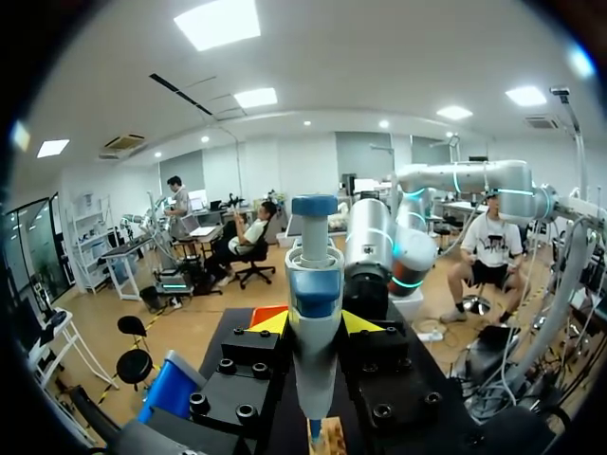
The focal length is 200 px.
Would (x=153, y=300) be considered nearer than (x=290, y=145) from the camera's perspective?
Yes

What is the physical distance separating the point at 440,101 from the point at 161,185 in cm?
721.5

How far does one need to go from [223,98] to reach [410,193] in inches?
114.64

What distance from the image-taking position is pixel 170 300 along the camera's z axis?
1991mm

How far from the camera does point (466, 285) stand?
1965mm

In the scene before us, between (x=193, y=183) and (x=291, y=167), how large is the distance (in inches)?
110.83

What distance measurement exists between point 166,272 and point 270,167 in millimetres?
3613

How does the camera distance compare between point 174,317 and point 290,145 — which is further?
point 290,145

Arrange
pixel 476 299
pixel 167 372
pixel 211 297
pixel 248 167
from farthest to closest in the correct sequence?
1. pixel 248 167
2. pixel 211 297
3. pixel 476 299
4. pixel 167 372

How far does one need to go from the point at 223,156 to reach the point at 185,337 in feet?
15.394

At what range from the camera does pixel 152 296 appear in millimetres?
1779

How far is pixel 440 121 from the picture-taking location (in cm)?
339.9

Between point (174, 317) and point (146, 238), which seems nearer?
point (174, 317)

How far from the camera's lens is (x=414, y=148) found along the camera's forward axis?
5.171 m

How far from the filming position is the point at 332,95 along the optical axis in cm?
268.6

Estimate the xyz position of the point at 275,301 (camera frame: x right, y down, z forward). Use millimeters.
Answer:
(-411, 713, 2108)

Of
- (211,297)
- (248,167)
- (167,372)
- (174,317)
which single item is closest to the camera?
(167,372)

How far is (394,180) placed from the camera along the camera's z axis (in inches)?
84.22

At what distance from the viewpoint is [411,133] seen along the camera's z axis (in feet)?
15.744

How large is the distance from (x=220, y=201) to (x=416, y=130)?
5.573 meters

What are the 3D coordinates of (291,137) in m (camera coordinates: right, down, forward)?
(-0.563, -2.619, 4.844)

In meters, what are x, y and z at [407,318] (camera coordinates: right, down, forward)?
(0.832, 0.716, 1.537)

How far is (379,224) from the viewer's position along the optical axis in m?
0.391
